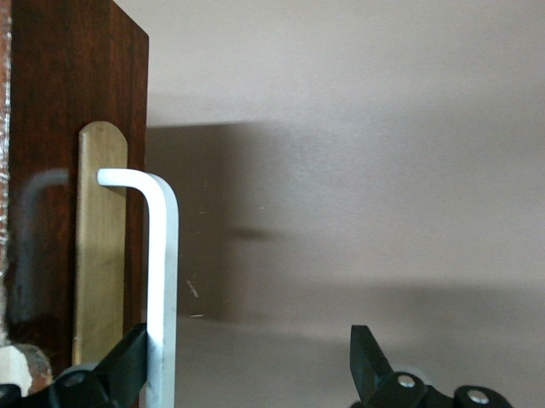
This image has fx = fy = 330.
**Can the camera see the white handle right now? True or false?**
true

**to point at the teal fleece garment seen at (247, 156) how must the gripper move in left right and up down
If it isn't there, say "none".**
none

